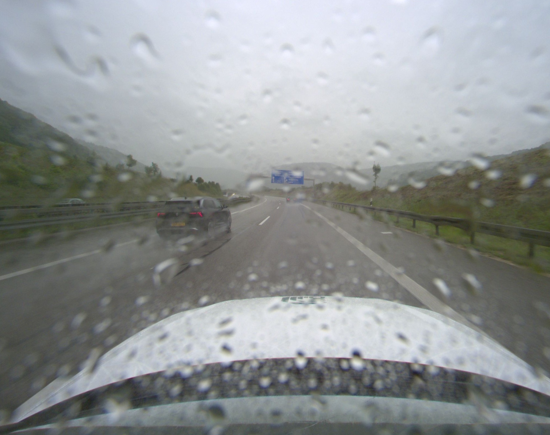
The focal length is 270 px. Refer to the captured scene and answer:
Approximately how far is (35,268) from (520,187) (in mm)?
17629

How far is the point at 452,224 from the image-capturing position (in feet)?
27.4

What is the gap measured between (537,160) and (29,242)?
24563 mm

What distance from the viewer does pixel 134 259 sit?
7873mm

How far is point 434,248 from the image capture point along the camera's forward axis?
6.99 m

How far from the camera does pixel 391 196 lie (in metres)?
26.7

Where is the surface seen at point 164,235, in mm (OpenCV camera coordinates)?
(-3152, 482, 8210)

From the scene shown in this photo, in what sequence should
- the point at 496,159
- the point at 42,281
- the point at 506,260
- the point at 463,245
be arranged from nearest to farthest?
the point at 42,281 → the point at 506,260 → the point at 463,245 → the point at 496,159

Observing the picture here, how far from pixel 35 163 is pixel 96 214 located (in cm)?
4672

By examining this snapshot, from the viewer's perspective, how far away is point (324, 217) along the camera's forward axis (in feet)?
58.0

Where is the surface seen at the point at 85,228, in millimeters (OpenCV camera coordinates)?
(-9503, 459, 14673)

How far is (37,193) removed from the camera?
127ft

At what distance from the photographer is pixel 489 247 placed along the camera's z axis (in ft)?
22.2

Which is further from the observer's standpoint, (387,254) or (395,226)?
(395,226)

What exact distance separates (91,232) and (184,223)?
9.55 m

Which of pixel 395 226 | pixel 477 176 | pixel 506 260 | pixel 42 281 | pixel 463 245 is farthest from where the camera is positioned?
pixel 477 176

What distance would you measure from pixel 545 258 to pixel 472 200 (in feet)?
32.1

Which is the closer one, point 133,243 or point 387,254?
point 387,254

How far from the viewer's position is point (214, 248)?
825 cm

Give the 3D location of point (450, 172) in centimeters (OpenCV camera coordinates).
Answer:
(1523, -381, 2146)

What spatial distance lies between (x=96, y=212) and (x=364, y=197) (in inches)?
1220

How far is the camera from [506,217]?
10.6 metres

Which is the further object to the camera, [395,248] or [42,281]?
[395,248]
